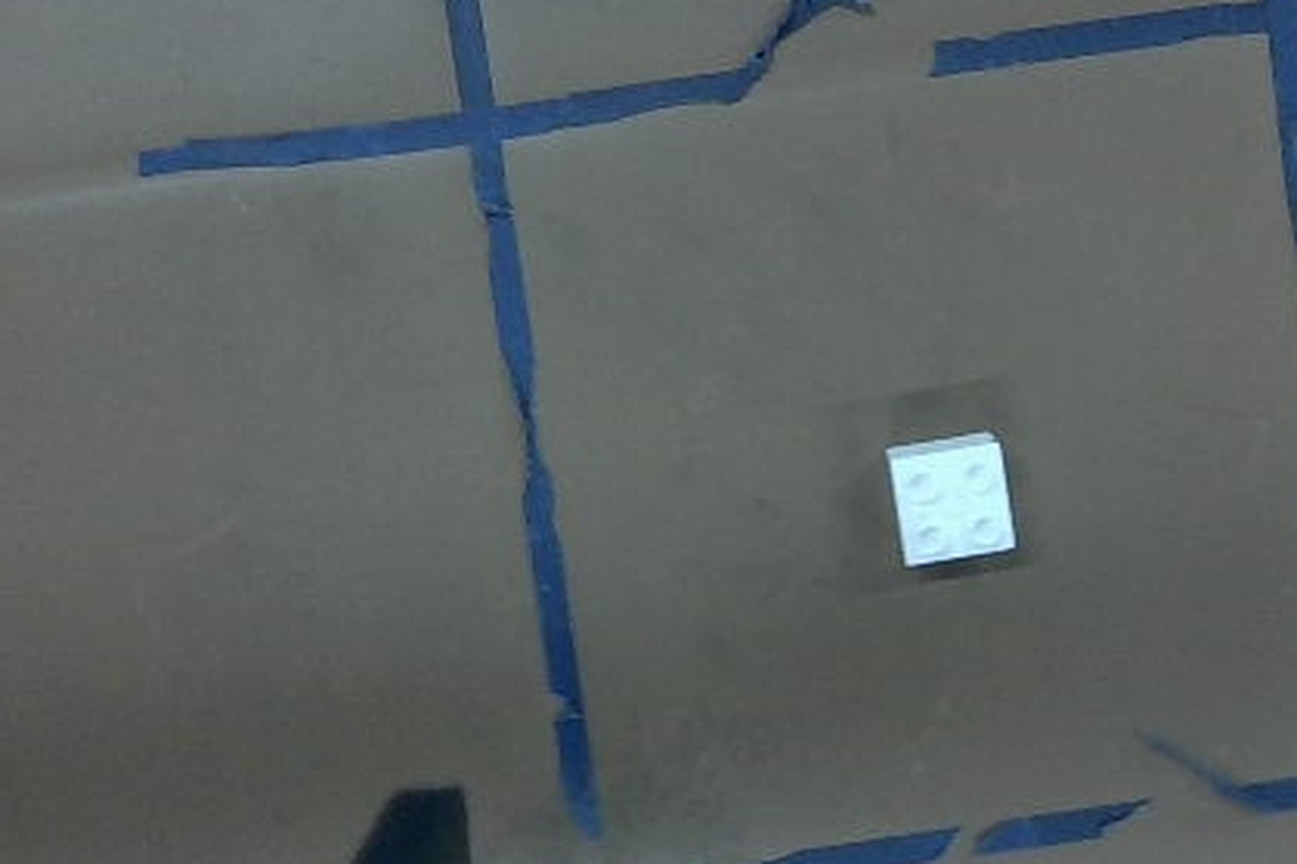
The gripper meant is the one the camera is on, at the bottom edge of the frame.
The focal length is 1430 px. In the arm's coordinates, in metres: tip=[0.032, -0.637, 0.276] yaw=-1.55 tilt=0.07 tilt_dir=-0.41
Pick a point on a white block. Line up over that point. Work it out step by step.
White block: at (954, 515)
Going straight down, the gripper lands at: (812, 466)
Offset right in the picture ~ 0.040 m
Offset up in the picture ~ -0.012 m
Picture right, in the arm's axes = (cos(yaw), sin(yaw)) = (cos(-1.55), sin(-1.55)) = (0.021, -1.000)
Picture up, in the arm's axes = (-sin(yaw), cos(yaw)) = (1.000, 0.021)
Move = offset right * picture right + offset up * picture up = 0.040 * (0.021, -1.000) + (-0.012) * (1.000, 0.021) = (-0.011, -0.040) m
New position = tip + move = (0.032, -0.637) + (-0.011, -0.040) = (0.021, -0.677) m
Length of the move = sqrt((-0.011)**2 + (-0.040)**2) = 0.041 m
Already lined up (within 0.02 m)? 0.041 >= 0.02, so no
